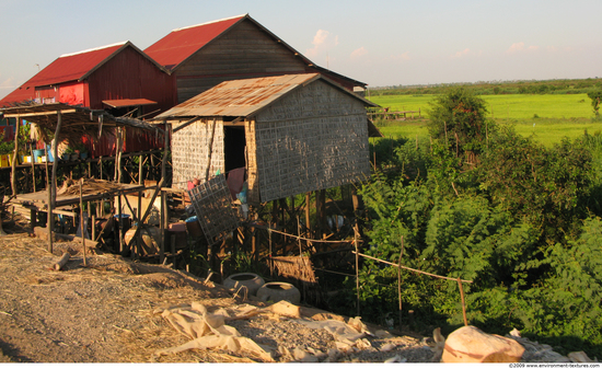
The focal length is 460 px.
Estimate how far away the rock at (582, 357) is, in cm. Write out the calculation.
Endpoints: (568, 357), (596, 357)
Physical span ≈ 32.7 cm
Apparent span = 596 - 568 = 28 px
Distance = focal length · physical span / apparent span = 460 · 32.7 / 28 = 537.2 cm
